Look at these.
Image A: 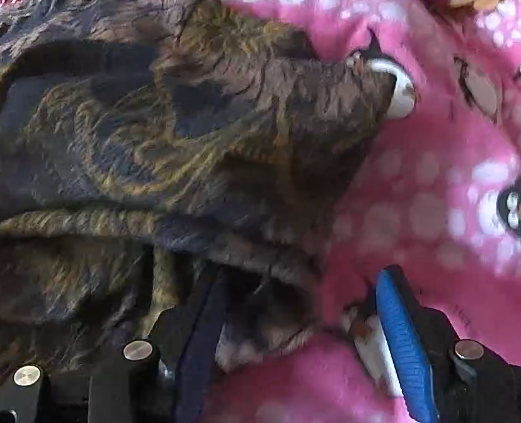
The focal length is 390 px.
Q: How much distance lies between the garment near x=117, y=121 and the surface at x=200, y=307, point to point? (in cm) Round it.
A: The vector from the garment near x=117, y=121 to the surface at x=200, y=307 has a length of 9 centimeters.
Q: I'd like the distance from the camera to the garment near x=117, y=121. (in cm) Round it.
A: The camera sees the garment near x=117, y=121 at a depth of 15 centimeters.
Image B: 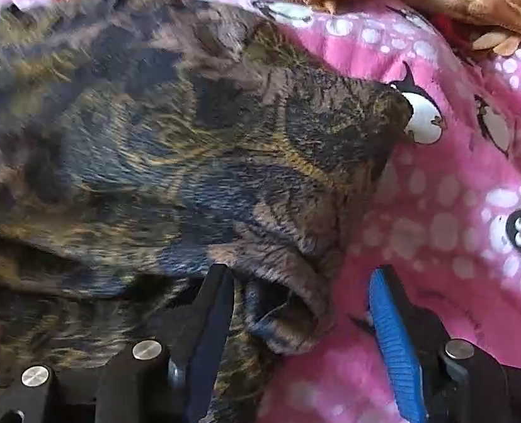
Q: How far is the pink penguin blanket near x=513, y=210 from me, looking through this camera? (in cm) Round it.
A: Seen from the camera, the pink penguin blanket near x=513, y=210 lies at a depth of 18 centimeters.
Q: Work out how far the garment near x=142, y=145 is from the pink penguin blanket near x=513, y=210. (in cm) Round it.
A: Straight-line distance, the garment near x=142, y=145 to the pink penguin blanket near x=513, y=210: 20 centimeters.
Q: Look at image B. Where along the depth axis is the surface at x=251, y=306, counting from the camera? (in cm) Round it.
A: The range from the camera to the surface at x=251, y=306 is 15 centimeters.
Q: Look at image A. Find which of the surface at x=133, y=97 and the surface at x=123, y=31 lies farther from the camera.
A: Of the surface at x=133, y=97 and the surface at x=123, y=31, the camera is farther from the surface at x=123, y=31.
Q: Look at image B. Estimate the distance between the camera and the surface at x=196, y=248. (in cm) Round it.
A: Relative to the camera, the surface at x=196, y=248 sits at a depth of 15 centimeters.
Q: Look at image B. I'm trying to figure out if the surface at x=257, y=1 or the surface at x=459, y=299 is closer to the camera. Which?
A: The surface at x=257, y=1 and the surface at x=459, y=299 differ in depth, and the closer of them is the surface at x=459, y=299.
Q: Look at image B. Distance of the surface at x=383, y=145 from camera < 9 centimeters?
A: no
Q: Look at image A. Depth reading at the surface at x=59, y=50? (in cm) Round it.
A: From the look of it, the surface at x=59, y=50 is 18 centimeters from the camera.
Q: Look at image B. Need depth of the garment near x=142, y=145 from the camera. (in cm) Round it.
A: The depth of the garment near x=142, y=145 is 17 centimeters.
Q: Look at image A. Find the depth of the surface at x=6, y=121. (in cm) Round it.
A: From the lens, the surface at x=6, y=121 is about 17 centimeters away.
